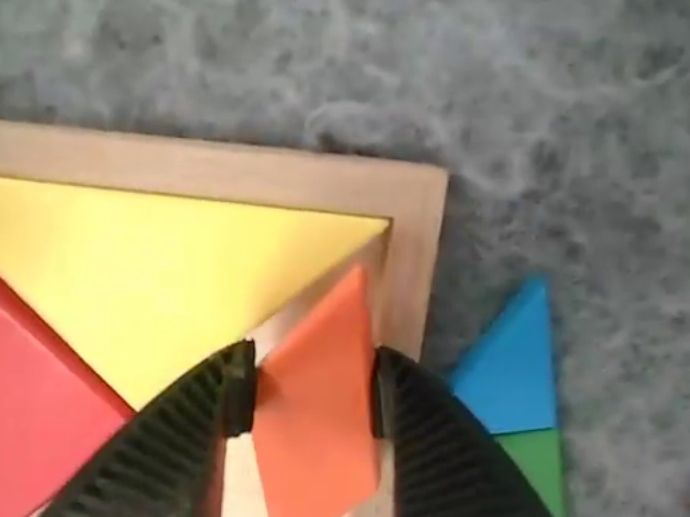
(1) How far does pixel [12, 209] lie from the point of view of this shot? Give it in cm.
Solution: Approximately 12.0 centimetres
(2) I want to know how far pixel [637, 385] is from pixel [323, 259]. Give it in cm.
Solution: Approximately 7.9 centimetres
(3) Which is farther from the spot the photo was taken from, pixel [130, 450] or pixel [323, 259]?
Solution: Pixel [323, 259]
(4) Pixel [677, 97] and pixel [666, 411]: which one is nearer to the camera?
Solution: Pixel [677, 97]
